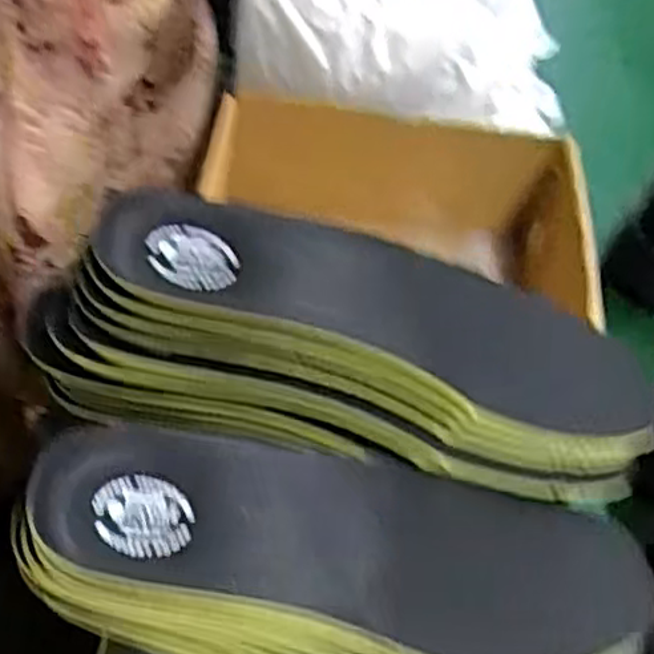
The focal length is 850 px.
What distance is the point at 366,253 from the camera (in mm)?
441

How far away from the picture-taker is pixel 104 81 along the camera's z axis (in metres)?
1.07

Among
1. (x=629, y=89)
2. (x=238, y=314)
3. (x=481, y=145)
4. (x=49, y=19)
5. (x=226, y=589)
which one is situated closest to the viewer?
(x=226, y=589)

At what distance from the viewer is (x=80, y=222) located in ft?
3.29

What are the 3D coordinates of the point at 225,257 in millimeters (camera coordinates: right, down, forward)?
(-51, -32, 419)

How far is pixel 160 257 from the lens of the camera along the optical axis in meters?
0.41

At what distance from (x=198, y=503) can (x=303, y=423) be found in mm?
85

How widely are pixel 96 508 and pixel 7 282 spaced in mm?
809

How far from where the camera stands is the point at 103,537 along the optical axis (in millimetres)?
342

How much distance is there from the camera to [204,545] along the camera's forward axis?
0.35 m

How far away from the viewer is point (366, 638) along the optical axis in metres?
0.35

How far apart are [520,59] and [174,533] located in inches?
24.67

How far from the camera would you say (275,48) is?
2.302 ft

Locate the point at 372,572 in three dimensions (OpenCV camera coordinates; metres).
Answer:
(0.020, 0.109, 0.370)

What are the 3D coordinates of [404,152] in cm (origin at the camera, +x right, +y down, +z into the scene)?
(6.0, -14.0, 75.5)

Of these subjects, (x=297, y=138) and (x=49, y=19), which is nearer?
(x=297, y=138)

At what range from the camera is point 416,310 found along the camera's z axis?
0.46 m

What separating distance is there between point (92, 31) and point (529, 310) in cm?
76.1

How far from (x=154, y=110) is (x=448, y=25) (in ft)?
1.37

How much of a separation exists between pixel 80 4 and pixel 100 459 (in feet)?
2.64

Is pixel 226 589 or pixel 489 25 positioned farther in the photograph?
pixel 489 25

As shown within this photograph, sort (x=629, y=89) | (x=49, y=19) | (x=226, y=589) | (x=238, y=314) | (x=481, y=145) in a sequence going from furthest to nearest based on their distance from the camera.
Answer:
(x=629, y=89)
(x=49, y=19)
(x=481, y=145)
(x=238, y=314)
(x=226, y=589)

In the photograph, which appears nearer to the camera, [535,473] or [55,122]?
[535,473]
